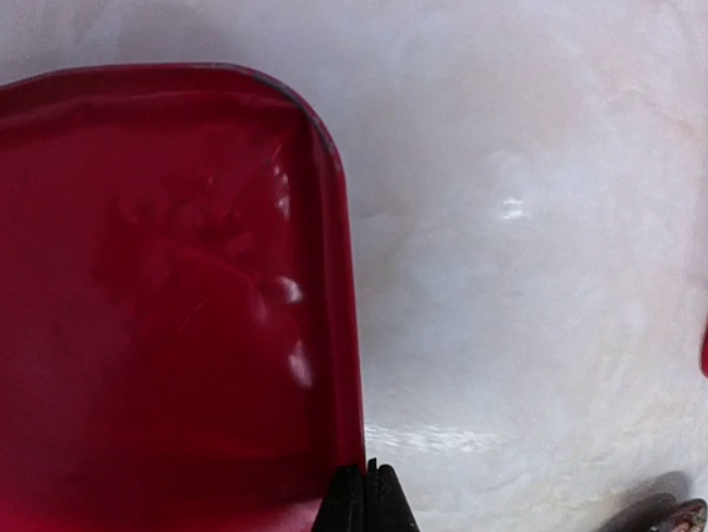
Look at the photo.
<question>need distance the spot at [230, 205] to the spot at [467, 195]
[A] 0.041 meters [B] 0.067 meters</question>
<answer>B</answer>
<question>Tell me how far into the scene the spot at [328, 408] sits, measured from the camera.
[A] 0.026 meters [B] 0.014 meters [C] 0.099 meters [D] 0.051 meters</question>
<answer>C</answer>
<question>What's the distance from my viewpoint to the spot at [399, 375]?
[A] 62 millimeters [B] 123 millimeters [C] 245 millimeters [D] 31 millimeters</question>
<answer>B</answer>
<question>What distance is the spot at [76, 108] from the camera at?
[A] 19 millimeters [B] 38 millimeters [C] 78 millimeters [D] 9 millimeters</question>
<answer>C</answer>
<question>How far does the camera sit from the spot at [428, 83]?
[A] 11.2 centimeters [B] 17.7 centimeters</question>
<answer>A</answer>
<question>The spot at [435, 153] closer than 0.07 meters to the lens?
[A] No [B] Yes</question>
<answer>A</answer>
